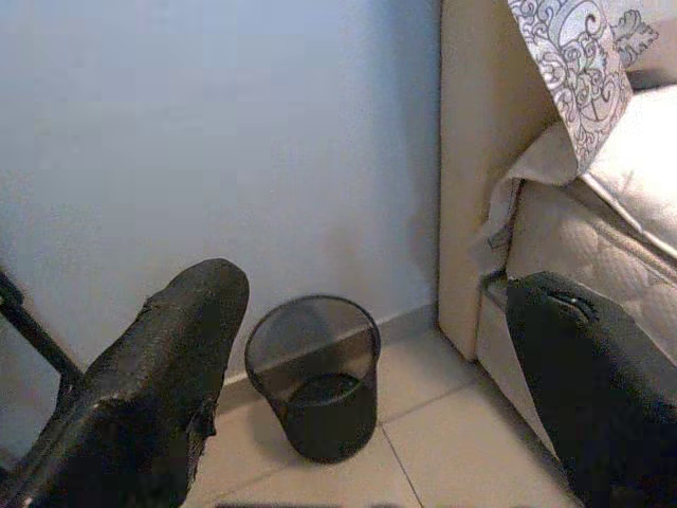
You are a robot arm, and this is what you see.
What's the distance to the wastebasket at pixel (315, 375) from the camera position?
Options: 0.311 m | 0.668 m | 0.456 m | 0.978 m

0.978 m

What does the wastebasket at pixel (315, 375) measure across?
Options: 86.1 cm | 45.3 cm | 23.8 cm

23.8 cm

